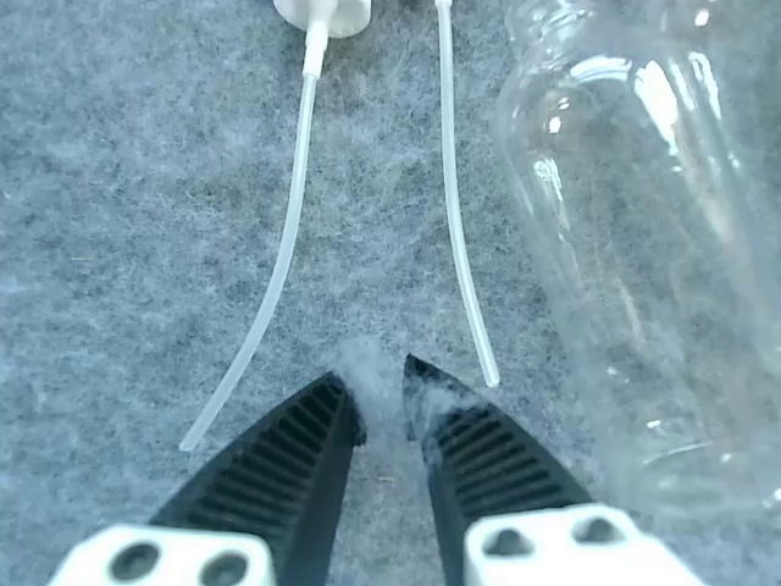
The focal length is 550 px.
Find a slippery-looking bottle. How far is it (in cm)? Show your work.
Position in the image: (643, 241)
Edge pixels: (543, 286), (752, 216)
Size in pixels = √((752 - 543)² + (286 - 216)²) = 220 px
Actual size ≈ 5.3 cm
Depth = focal length · actual size / size in pixels = 550 · 5.3 / 220 = 13.2 cm
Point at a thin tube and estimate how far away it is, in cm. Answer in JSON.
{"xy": [261, 322], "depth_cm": 13.5}
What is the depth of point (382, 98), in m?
0.138
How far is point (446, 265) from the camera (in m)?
0.135
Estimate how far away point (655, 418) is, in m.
0.130
